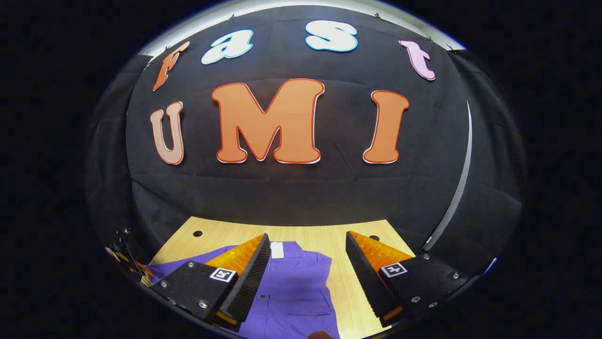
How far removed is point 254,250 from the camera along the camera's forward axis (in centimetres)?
10.9

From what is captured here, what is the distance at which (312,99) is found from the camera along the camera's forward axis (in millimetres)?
387

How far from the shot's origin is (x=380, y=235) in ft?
1.98

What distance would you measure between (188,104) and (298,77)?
390mm

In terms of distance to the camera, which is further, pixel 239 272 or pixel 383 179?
pixel 383 179

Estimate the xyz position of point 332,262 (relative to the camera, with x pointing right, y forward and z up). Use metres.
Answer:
(0.119, 0.472, -0.379)

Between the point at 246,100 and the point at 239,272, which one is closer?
the point at 239,272

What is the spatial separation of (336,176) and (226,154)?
0.40m

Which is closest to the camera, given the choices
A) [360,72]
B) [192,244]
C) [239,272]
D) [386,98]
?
[239,272]

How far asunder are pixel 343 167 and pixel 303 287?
0.48 metres

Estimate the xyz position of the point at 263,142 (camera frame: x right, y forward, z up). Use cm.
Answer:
(-11.6, 45.0, 11.1)

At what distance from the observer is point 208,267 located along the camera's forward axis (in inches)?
2.58

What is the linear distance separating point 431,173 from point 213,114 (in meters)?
0.94

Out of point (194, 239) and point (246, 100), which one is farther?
point (194, 239)

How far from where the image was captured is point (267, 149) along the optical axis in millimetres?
462

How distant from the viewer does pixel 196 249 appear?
0.46 metres

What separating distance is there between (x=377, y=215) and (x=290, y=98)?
0.71 m

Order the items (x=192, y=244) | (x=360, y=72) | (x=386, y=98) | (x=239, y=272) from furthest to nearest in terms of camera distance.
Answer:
1. (x=192, y=244)
2. (x=386, y=98)
3. (x=360, y=72)
4. (x=239, y=272)

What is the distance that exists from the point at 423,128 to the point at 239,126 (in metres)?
0.68

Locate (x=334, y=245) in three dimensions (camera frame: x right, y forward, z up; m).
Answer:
(0.142, 0.571, -0.346)

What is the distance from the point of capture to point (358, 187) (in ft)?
1.87

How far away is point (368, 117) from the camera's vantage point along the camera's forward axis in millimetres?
418

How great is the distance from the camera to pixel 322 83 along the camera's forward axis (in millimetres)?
364
